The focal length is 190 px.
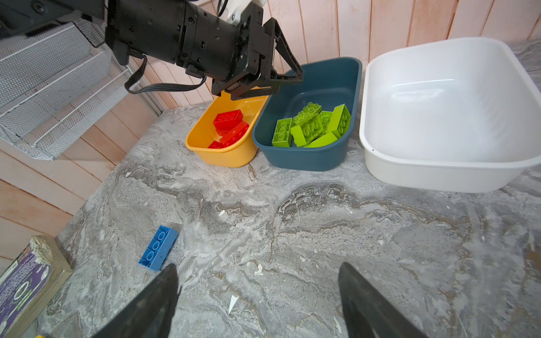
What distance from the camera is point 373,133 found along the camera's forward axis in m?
0.318

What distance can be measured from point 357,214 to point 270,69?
210mm

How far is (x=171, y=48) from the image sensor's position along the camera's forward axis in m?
0.177

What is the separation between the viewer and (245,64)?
0.621 feet

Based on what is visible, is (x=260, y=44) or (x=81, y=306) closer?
(x=260, y=44)

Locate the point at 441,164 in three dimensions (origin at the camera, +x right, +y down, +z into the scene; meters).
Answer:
(0.189, -0.002, 0.196)

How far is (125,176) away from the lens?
577 mm

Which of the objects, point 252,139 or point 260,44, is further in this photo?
point 252,139

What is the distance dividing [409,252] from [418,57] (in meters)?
0.312

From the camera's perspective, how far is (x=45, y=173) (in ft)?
1.786

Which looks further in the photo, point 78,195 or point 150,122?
point 150,122

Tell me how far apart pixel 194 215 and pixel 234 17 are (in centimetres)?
31.1

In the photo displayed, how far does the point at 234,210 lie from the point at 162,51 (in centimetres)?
24.7

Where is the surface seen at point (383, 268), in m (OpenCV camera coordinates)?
(0.141, 0.108, 0.214)

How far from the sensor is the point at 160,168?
0.530 m

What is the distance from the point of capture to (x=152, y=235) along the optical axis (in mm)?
383

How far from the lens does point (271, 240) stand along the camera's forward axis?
28.4cm
